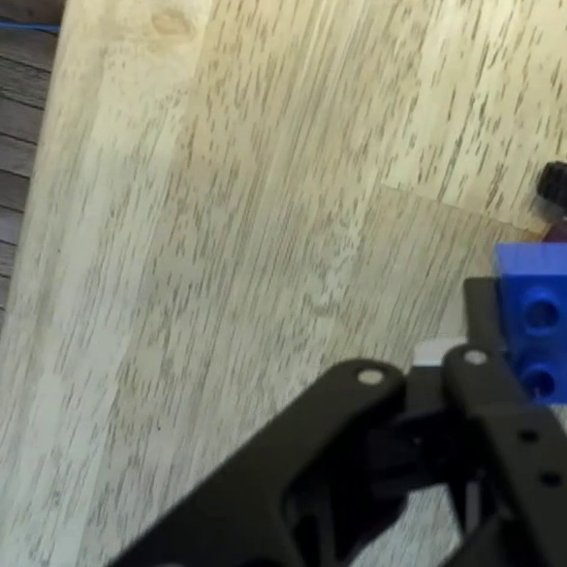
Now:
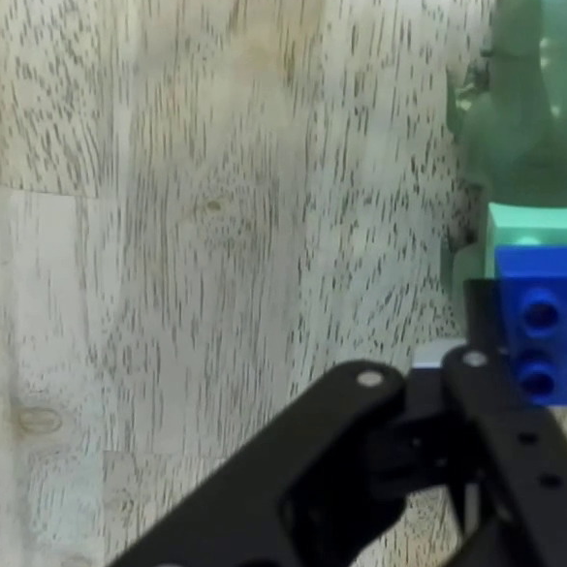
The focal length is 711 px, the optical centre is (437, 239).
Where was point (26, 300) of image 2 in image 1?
out of view
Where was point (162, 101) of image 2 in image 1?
out of view
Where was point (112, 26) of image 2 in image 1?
out of view
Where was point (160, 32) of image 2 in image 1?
out of view
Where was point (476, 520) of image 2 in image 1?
on the gripper
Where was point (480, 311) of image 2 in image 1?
on the gripper
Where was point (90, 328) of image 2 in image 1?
out of view
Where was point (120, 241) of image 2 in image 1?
out of view
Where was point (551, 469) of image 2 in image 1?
on the gripper
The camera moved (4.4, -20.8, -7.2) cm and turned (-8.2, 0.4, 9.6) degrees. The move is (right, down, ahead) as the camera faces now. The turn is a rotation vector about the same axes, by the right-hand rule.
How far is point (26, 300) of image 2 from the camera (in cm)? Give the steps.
Match in image 1: out of view, so can't triangulate
Estimated depth ≈ 23.8 cm
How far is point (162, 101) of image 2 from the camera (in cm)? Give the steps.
Match in image 1: out of view, so can't triangulate
Estimated depth ≈ 21.7 cm
